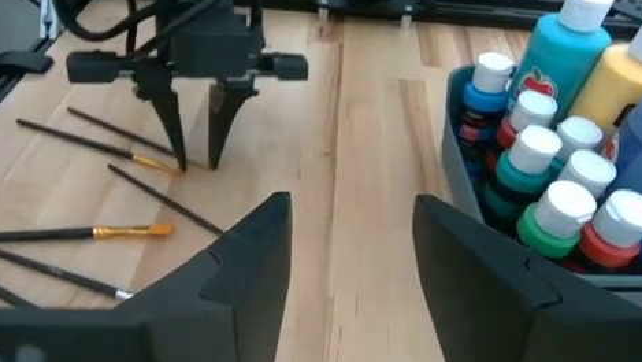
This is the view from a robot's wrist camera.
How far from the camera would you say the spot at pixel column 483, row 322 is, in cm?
7.1 centimeters
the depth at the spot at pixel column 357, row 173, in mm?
394 millimeters
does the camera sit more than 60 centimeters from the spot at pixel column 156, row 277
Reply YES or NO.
NO
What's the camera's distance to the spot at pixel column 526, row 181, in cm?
29.4 centimeters
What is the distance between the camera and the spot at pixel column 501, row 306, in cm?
6.5 centimeters
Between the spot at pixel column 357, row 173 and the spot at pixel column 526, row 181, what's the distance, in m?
0.144 meters
